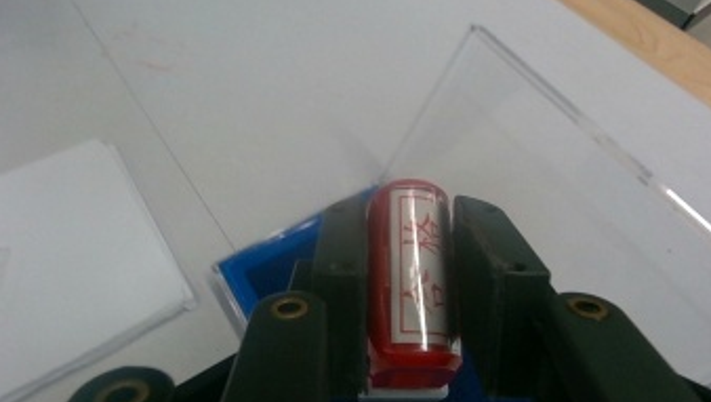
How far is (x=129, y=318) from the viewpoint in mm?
185

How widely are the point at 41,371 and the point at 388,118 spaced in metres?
0.198

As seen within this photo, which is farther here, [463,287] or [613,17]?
[613,17]

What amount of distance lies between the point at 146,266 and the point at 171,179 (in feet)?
0.160

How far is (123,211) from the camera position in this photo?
21.3cm

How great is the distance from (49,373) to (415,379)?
5.96 inches

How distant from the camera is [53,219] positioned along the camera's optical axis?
0.208 m

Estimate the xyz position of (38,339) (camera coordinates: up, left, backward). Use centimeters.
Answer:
(-5.4, 12.3, -17.8)

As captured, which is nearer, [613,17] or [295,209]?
[295,209]

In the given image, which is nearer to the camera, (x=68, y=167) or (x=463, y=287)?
(x=463, y=287)

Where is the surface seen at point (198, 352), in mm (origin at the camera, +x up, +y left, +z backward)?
(-61, 63, -183)

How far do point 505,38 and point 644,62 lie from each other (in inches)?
3.85

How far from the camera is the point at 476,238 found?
8.7cm

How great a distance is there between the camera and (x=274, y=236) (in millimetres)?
196

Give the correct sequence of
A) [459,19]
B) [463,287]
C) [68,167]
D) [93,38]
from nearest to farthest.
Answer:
[463,287]
[68,167]
[93,38]
[459,19]

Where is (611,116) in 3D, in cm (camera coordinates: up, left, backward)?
(5.2, -15.9, -27.9)

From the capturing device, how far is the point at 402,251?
0.320 ft

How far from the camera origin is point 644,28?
362mm

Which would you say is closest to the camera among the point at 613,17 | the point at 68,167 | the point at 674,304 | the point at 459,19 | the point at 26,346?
the point at 26,346

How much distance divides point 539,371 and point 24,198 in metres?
0.232

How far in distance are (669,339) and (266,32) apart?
279mm

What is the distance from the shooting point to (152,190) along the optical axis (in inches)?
8.85

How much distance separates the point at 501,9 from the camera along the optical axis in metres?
0.333
